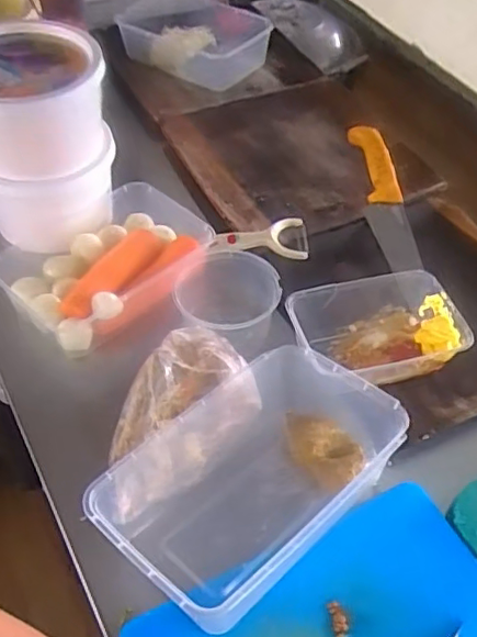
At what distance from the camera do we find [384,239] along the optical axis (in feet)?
2.646

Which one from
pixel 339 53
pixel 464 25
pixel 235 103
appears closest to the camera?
pixel 464 25

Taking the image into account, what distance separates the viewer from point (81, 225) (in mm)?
776

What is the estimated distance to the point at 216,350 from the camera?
64.0 cm

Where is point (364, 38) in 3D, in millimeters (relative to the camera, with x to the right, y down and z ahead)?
(363, -793, 1947)

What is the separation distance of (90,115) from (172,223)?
0.526 feet

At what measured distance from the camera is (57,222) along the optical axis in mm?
763

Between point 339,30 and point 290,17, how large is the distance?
16.3 centimetres

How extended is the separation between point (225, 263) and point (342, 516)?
34.0 centimetres

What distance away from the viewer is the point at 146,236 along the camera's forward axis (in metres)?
0.774

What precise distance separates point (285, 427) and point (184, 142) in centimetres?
48.0

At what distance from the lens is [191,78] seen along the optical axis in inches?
43.45

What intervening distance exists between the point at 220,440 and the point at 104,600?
177 mm

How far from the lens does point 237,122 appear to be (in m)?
0.972

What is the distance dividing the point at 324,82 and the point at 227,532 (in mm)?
759

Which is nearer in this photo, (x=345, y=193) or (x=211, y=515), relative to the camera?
(x=211, y=515)

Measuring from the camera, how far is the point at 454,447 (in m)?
0.649

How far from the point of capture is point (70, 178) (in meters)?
0.734

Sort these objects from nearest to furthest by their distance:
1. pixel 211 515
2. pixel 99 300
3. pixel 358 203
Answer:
pixel 211 515
pixel 99 300
pixel 358 203

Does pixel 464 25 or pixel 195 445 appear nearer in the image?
pixel 464 25

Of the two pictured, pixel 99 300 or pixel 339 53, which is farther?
pixel 339 53

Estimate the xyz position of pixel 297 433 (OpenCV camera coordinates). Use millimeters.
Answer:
(57, 111, 606)

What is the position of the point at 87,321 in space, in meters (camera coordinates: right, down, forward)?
(-0.158, 0.004, 0.672)
